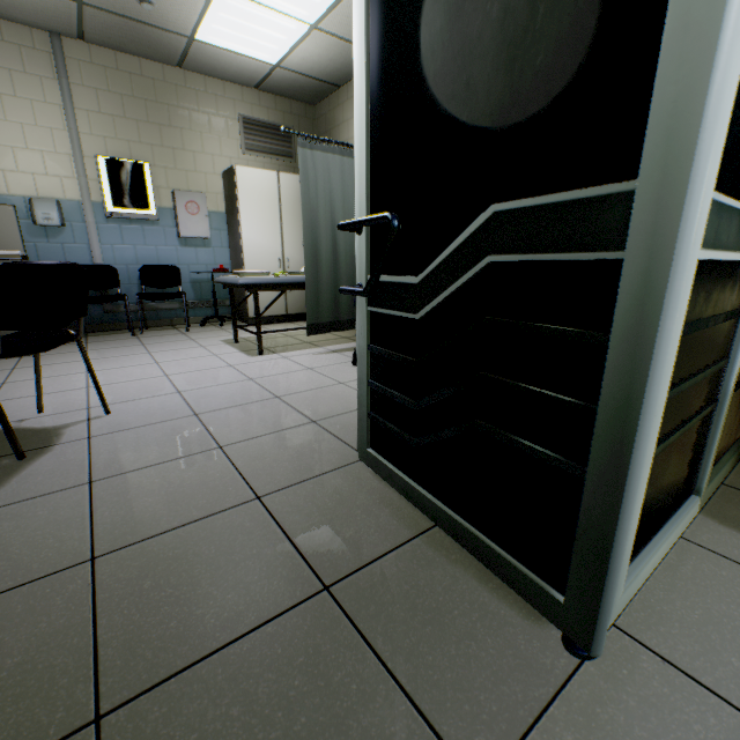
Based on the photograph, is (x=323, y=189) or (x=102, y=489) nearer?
(x=102, y=489)

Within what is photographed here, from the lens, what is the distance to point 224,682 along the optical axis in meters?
0.77

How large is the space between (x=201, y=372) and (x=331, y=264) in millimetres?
1547

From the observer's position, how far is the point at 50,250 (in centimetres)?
443

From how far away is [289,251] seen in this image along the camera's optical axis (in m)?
5.57

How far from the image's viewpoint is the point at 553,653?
82 centimetres

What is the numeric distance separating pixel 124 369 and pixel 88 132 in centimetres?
337

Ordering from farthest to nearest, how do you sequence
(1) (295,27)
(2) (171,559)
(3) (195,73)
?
(3) (195,73)
(1) (295,27)
(2) (171,559)

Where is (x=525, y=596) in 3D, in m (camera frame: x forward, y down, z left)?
(0.93, 0.57, -0.39)

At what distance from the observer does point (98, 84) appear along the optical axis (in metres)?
4.37

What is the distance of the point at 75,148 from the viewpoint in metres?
4.33

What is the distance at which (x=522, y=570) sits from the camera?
93 centimetres

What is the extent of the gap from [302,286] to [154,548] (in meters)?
2.89

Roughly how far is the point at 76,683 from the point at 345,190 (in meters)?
3.61

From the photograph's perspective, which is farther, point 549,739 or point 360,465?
point 360,465

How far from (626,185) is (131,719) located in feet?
4.34

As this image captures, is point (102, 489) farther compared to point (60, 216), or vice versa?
point (60, 216)

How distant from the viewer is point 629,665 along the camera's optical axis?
0.80 m

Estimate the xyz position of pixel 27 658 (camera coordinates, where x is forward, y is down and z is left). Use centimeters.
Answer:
(81, 64, 76)

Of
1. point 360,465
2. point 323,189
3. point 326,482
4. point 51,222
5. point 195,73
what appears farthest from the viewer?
point 195,73

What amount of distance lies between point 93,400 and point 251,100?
16.6 ft

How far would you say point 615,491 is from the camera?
2.32ft

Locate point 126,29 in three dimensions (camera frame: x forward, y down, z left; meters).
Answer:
(3.99, -3.67, 2.62)
